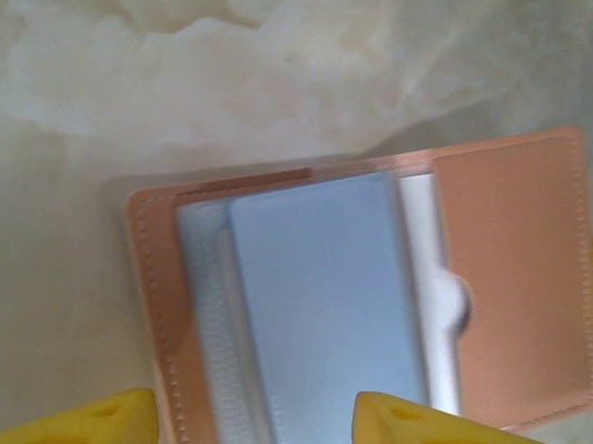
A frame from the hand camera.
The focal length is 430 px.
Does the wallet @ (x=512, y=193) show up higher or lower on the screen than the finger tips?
The wallet @ (x=512, y=193) is higher in the photo.
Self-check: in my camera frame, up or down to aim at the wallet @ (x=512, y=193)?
It has to go up to point at the wallet @ (x=512, y=193).
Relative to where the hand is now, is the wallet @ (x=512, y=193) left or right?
Should be right.
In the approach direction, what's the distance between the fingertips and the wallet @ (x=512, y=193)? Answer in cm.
Approx. 7.0cm.
